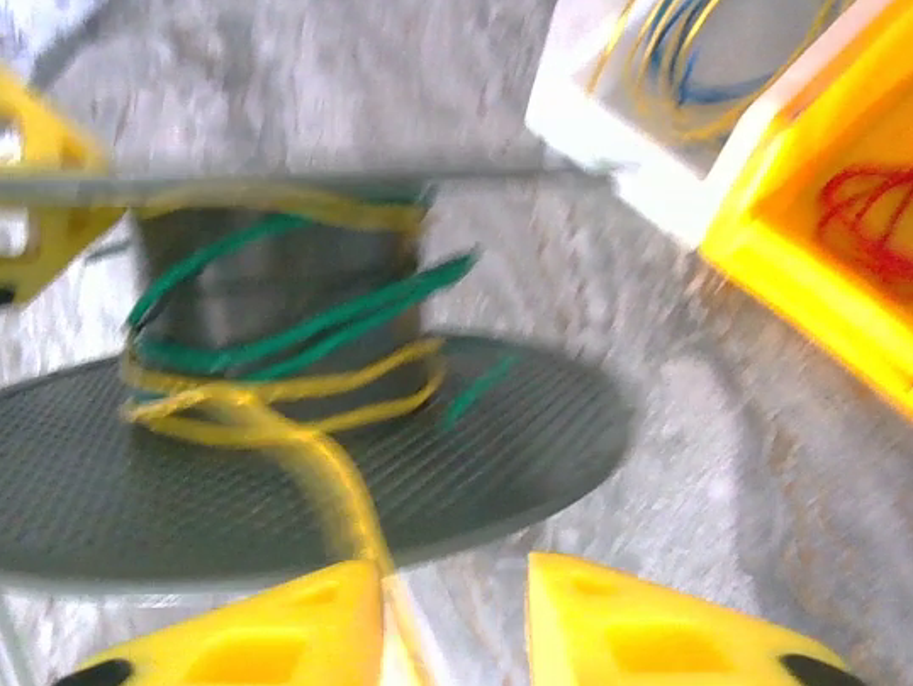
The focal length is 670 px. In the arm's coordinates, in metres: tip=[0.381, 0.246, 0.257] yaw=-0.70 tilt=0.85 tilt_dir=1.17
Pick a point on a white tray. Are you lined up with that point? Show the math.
White tray: pixel (584, 99)
Where the gripper would land if it went straight down: (626, 584)
Error right in the image: about 0.011 m, ignoring height (the point only appears left of the landing spot because of the viewpoint)
Error up in the image: about 0.231 m
Image right, in the arm's axes = (cos(yaw), sin(yaw)) = (cos(-0.70), sin(-0.70)) = (0.765, -0.644)
Image up, in the arm's axes = (-sin(yaw), cos(yaw)) = (0.644, 0.765)
Move = error right * image right + error up * image up = 0.011 * (0.765, -0.644) + 0.231 * (0.644, 0.765) = (0.157, 0.170) m
Target = tip + move = (0.381, 0.246) + (0.157, 0.170) = (0.538, 0.416) m
Length of the move = sqrt(0.157^2 + 0.170^2) = 0.231 m
Lined up (within 0.02 m)? 0.231 >= 0.02, so no
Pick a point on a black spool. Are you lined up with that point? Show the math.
Black spool: pixel (482, 438)
Where the gripper would land if it went straight down: (626, 584)
Error right in the image: about -0.013 m
Error up in the image: about 0.034 m
Image right, in the arm's axes = (cos(yaw), sin(yaw)) = (cos(-0.70), sin(-0.70)) = (0.765, -0.644)
Image up, in the arm's axes = (-sin(yaw), cos(yaw)) = (0.644, 0.765)
Move = error right * image right + error up * image up = -0.013 * (0.765, -0.644) + 0.034 * (0.644, 0.765) = (0.012, 0.034) m
Target = tip + move = (0.381, 0.246) + (0.012, 0.034) = (0.393, 0.280) m
Length of the move = sqrt(0.012^2 + 0.034^2) = 0.036 m
Lined up (within 0.02 m)? 0.036 >= 0.02, so no
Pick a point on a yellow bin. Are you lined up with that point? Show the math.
Yellow bin: pixel (822, 294)
Where the gripper would land if it went straight down: (626, 584)
Error right in the image: about 0.097 m
Error up in the image: about 0.111 m
Image right, in the arm's axes = (cos(yaw), sin(yaw)) = (cos(-0.70), sin(-0.70)) = (0.765, -0.644)
Image up, in the arm's axes = (-sin(yaw), cos(yaw)) = (0.644, 0.765)
Move = error right * image right + error up * image up = 0.097 * (0.765, -0.644) + 0.111 * (0.644, 0.765) = (0.146, 0.022) m
Target = tip + move = (0.381, 0.246) + (0.146, 0.022) = (0.527, 0.268) m
Length of the move = sqrt(0.146^2 + 0.022^2) = 0.148 m
Lined up (within 0.02 m)? 0.148 >= 0.02, so no
